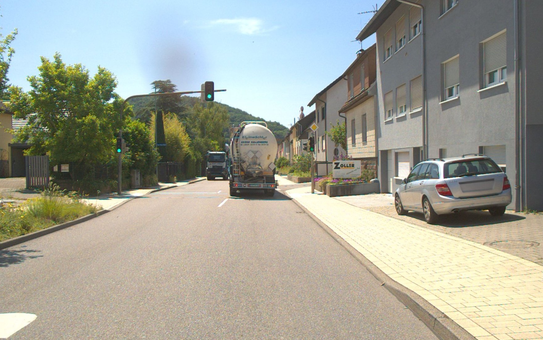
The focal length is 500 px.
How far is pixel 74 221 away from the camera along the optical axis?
43.7 ft

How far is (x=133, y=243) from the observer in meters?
10.1

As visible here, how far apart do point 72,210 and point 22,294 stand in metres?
8.83

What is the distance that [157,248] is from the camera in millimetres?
9515

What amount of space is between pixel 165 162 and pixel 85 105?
22809 mm

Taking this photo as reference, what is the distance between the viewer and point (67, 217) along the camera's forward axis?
13.6 metres

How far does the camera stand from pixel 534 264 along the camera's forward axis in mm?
6638

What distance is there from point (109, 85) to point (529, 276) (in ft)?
85.8

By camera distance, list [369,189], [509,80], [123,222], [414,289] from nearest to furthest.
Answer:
1. [414,289]
2. [509,80]
3. [123,222]
4. [369,189]

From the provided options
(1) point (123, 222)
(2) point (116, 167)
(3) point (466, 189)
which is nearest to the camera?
(3) point (466, 189)

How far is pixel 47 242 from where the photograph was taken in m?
10.4

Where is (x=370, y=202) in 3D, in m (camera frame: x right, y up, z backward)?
(4.04, -1.28, -20.52)

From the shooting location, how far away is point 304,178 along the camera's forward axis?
4513cm

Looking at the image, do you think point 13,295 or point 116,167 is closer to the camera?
point 13,295

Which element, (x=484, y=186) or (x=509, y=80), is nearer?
(x=484, y=186)

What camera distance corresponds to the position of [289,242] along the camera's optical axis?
34.3 ft

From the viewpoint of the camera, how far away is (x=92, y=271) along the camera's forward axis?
7236mm

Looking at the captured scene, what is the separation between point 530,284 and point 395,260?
2.45 meters

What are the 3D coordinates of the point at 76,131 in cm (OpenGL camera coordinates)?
(-1007, 191, -2577)

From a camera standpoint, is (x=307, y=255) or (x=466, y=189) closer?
(x=307, y=255)

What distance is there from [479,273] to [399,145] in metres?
16.3

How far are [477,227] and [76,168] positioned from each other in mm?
23312

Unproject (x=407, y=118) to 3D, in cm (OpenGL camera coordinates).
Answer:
(570, 204, -2103)
